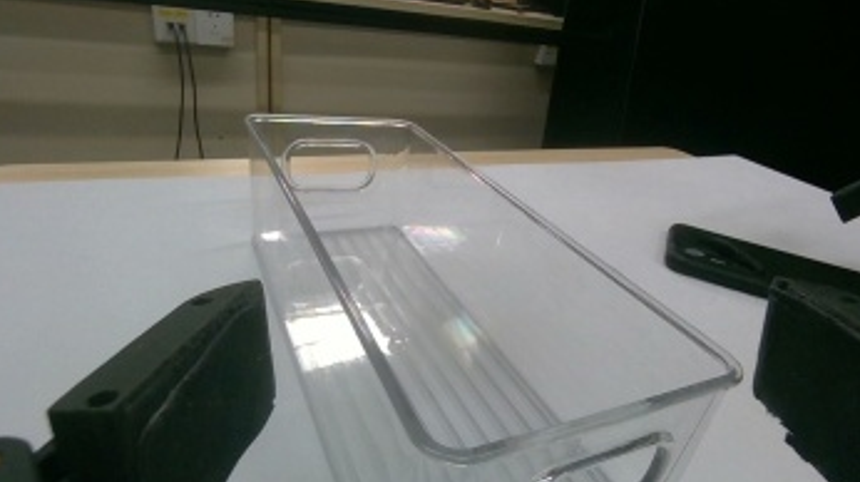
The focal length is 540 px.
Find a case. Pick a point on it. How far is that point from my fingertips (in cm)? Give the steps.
Where the fingertips would meet: pixel (506, 303), depth ≈ 11.4 cm
Case: pixel (513, 386), depth ≈ 24.1 cm
Ahead = object depth - fingertip depth = 24.1 - 11.4 = 12.7 cm
Right of the fingertips ≈ 1.4 cm
Down from the fingertips ≈ 4.5 cm
Distance = √(ahead² + right² + down²) = √(12.7² + 1.4² + 4.5²) = 13.5 cm
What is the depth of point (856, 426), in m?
0.075
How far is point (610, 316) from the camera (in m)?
0.191
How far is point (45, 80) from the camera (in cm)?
117.3
